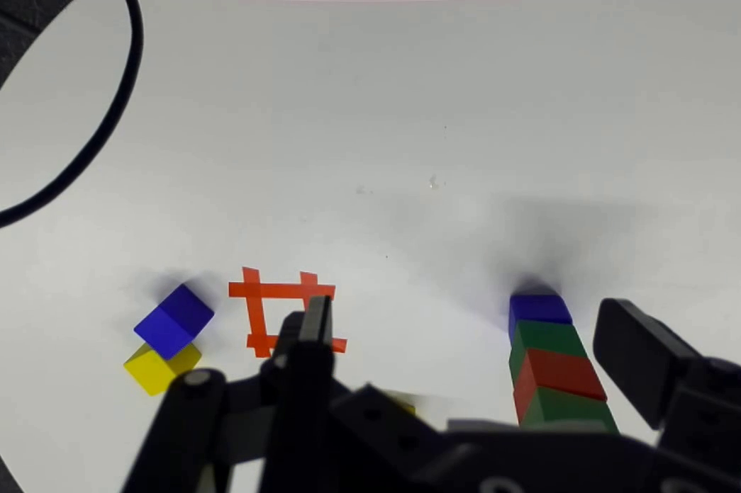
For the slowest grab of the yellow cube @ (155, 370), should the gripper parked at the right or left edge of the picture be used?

Right.

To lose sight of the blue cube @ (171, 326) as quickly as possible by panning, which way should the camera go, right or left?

Right.

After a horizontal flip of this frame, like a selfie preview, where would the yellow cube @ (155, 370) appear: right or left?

Right.

